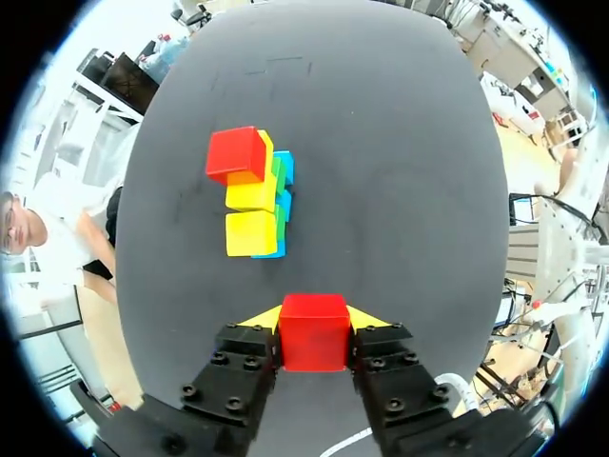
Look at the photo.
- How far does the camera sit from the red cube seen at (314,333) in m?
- around 0.085 metres
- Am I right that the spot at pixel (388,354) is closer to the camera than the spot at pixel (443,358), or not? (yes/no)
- yes
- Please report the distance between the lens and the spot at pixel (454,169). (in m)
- around 0.213 metres
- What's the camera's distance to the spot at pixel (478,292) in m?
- around 0.203 metres
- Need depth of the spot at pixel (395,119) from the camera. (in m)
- around 0.221 metres
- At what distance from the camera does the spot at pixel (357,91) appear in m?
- around 0.226 metres
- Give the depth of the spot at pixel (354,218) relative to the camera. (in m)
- around 0.218 metres
